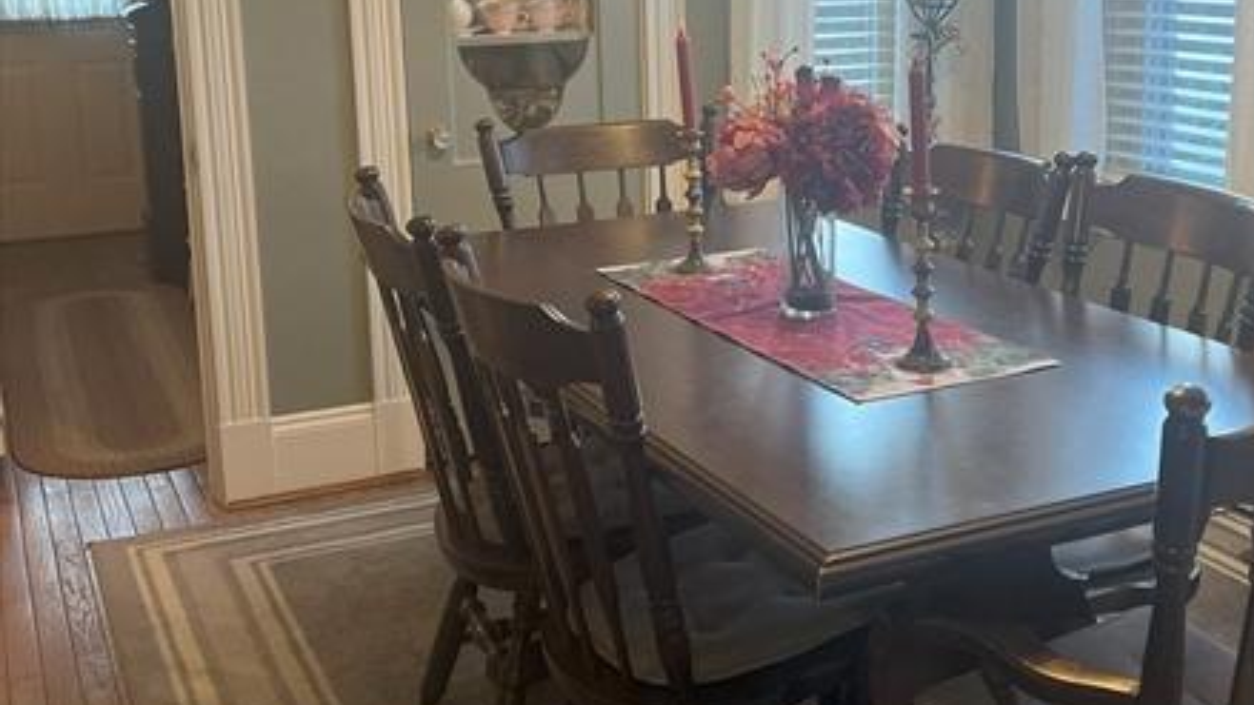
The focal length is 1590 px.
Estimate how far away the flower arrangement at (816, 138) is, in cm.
243.0
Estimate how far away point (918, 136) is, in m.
2.178
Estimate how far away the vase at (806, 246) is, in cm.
263.0
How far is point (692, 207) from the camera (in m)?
3.041
